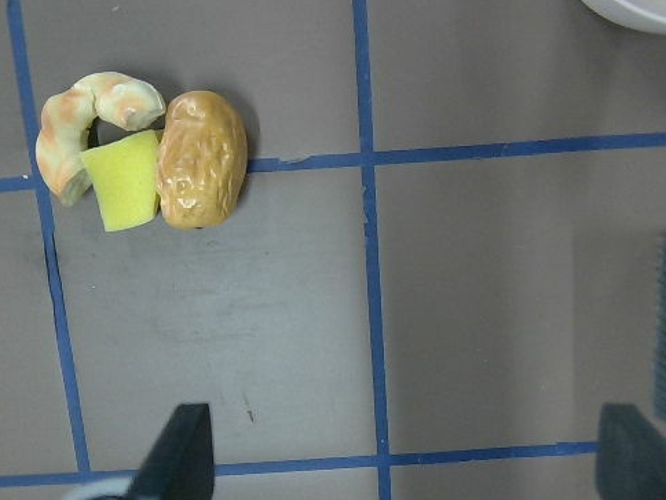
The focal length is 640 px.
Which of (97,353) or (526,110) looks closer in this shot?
(526,110)

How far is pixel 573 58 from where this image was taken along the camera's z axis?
0.436m

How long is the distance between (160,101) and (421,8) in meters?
0.184

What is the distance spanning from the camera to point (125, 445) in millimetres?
484

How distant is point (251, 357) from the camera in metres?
0.474

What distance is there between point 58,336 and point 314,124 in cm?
24.5

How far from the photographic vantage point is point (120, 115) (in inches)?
16.13

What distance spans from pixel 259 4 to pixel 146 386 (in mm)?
285

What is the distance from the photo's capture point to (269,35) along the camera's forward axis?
43.7 centimetres

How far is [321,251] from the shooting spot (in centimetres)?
46.2

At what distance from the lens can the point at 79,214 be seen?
462mm

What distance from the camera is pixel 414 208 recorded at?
45.6 centimetres

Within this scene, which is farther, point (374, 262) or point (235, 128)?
point (374, 262)

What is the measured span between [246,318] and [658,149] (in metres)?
0.322

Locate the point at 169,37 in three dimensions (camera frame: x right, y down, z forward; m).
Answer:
(-0.110, -0.143, 0.439)

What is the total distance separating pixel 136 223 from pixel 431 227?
20.4cm

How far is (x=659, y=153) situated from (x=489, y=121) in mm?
128

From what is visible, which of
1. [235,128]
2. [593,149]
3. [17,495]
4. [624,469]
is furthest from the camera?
[17,495]

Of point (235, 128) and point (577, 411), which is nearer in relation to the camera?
point (235, 128)

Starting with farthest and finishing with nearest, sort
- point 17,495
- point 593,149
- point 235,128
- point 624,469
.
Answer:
point 17,495, point 593,149, point 235,128, point 624,469

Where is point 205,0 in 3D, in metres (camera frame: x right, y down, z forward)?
(-0.085, -0.167, 0.435)

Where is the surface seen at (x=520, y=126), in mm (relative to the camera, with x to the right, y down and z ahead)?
(132, -87, 445)

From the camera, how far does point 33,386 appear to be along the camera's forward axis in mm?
481
